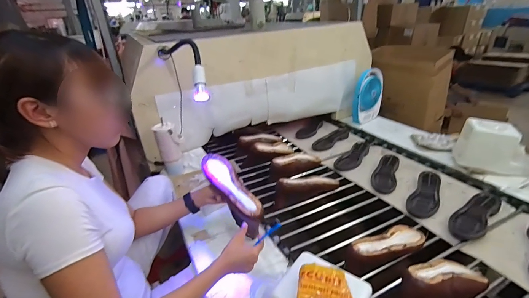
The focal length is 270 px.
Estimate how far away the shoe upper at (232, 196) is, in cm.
78.8
